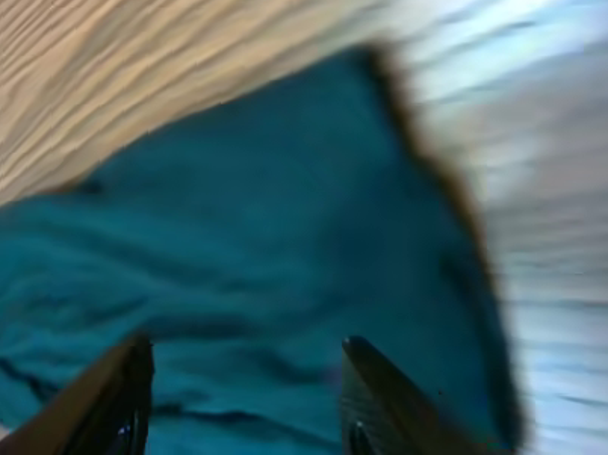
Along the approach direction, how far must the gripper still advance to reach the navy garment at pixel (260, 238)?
That'd be 3.1 in.
